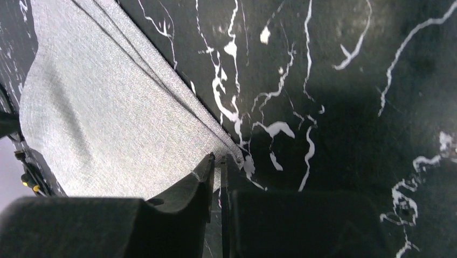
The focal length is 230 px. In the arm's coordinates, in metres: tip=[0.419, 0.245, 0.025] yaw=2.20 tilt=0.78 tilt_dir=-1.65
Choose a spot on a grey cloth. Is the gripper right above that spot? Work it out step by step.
Grey cloth: at (123, 131)
Where the gripper would land: (223, 154)
Gap right in the picture: about -0.115 m
Gap up in the picture: about -0.010 m, ignoring height (the point only appears above the landing spot because of the viewpoint)
Picture right, in the arm's axes = (cos(yaw), sin(yaw)) = (cos(2.20), sin(2.20)) = (-0.589, 0.808)
Picture up, in the arm's axes = (-sin(yaw), cos(yaw)) = (-0.808, -0.589)
Move = gap right * picture right + gap up * picture up = -0.115 * (-0.589, 0.808) + (-0.010) * (-0.808, -0.589) = (0.076, -0.087) m
New position = tip + move = (0.419, 0.245) + (0.076, -0.087) = (0.495, 0.158) m
Distance to move = sqrt(0.076^2 + (-0.087)^2) = 0.116 m
Lined up (within 0.02 m)? 0.116 >= 0.02, so no
